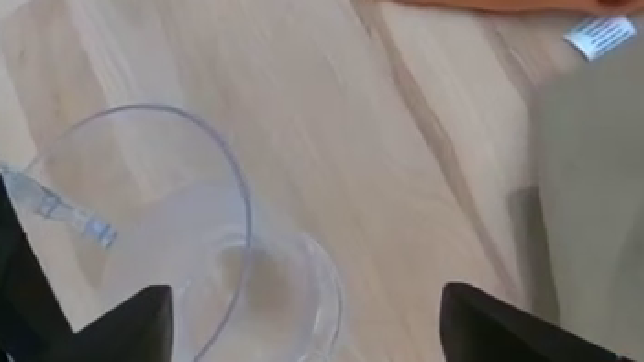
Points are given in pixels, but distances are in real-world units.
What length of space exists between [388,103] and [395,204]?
0.050 m

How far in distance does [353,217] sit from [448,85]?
7.8 centimetres

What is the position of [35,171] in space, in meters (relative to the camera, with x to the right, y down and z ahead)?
(-0.158, -0.005, 0.312)

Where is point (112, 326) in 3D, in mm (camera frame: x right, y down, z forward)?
(-30, 21, 82)

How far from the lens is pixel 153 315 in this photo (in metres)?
0.088

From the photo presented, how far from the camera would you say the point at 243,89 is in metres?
0.308

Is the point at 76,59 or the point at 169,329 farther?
the point at 76,59

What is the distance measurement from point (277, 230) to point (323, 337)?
0.182 feet

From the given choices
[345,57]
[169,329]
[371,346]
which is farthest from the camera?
[345,57]

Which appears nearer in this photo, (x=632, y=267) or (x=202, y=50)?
(x=632, y=267)

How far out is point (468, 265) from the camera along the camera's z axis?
278 mm

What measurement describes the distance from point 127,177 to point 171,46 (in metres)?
0.074

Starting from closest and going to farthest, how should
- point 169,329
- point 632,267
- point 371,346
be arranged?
point 169,329 → point 632,267 → point 371,346

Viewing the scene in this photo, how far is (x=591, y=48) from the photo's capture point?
28.7cm

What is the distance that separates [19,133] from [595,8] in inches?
11.67

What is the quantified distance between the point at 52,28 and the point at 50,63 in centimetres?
2.1

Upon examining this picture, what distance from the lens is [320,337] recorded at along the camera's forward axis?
0.911 ft

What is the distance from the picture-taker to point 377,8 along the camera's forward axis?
308 mm

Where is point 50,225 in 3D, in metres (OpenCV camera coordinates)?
(-0.146, 0.023, 0.305)

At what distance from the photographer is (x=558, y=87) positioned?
0.280 meters

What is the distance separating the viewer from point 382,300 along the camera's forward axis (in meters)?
0.279

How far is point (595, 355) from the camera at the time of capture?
0.260 ft

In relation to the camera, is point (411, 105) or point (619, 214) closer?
point (619, 214)
